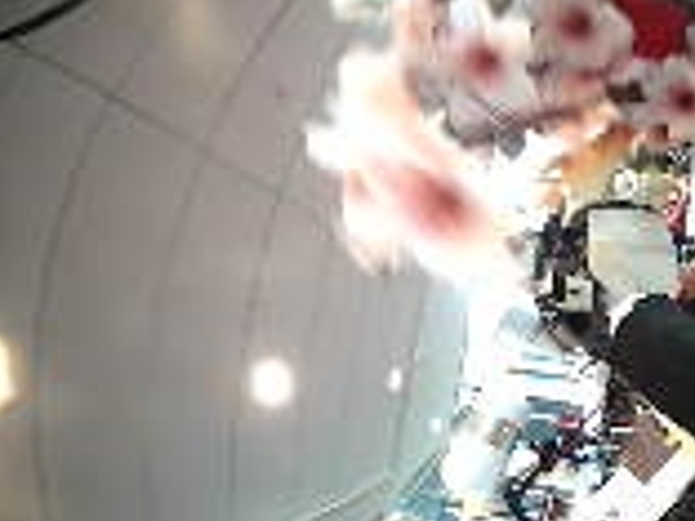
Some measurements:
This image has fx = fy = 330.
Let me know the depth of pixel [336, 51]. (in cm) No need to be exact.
237 centimeters
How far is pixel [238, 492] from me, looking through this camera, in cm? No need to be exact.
168 centimeters
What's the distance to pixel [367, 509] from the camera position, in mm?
2634 millimeters
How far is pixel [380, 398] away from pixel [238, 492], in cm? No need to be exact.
158 centimeters
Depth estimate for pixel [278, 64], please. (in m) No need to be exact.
1.99 meters
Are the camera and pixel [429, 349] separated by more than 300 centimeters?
yes
